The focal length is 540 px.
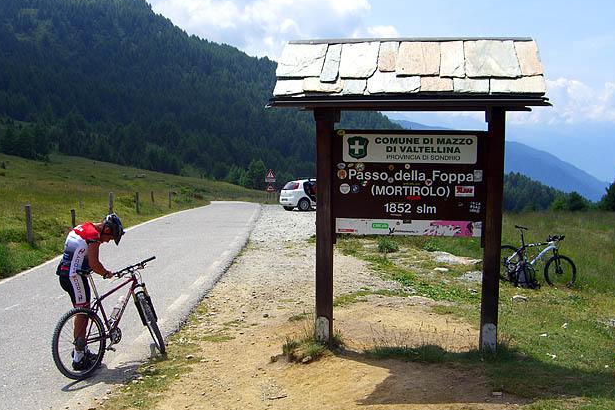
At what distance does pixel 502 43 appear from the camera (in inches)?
224

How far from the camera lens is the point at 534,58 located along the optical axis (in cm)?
542

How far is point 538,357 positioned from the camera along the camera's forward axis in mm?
5641

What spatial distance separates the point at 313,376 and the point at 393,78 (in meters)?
3.05

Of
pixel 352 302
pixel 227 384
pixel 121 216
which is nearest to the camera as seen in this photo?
pixel 227 384

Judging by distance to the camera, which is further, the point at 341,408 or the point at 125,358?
the point at 125,358

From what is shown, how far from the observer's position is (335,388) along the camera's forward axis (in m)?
4.90

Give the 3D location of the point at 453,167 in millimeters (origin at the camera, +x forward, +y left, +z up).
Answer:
(5653, -1538, 395)

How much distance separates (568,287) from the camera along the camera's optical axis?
34.5ft

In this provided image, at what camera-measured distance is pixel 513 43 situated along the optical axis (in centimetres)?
569

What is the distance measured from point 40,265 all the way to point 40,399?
318 inches

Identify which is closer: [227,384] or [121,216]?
[227,384]

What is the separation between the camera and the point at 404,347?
580 cm

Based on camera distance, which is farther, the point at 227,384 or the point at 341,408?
the point at 227,384

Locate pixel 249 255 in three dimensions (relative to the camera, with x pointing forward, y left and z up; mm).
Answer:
(13469, 1454, -1267)

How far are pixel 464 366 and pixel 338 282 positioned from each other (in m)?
4.80

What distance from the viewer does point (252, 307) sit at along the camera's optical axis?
8420 mm

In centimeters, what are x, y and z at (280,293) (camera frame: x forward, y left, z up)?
(937, 47, -155)

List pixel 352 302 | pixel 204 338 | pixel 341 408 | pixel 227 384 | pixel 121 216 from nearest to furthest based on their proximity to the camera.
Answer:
pixel 341 408, pixel 227 384, pixel 204 338, pixel 352 302, pixel 121 216

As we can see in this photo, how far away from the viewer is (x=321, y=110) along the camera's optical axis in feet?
18.4

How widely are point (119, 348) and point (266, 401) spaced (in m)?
2.54

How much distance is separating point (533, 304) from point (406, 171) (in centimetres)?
452

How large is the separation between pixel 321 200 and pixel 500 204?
185 centimetres
